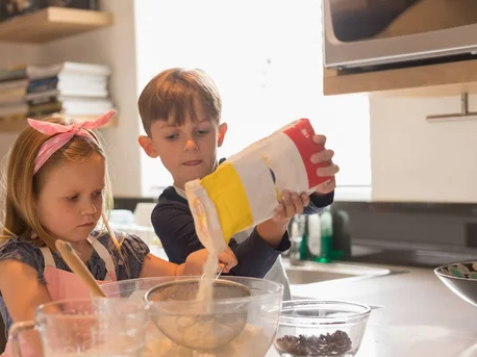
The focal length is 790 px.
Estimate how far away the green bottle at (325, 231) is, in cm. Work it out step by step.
Edge pixels: (327, 208), (325, 262)
Real span ~ 17.4 cm
Span in the image = sqrt((327 - 325)**2 + (262 - 208)**2) = 54 px
Distance = focal length * real span / span in the image = 790 * 17.4 / 54 = 254.6 cm
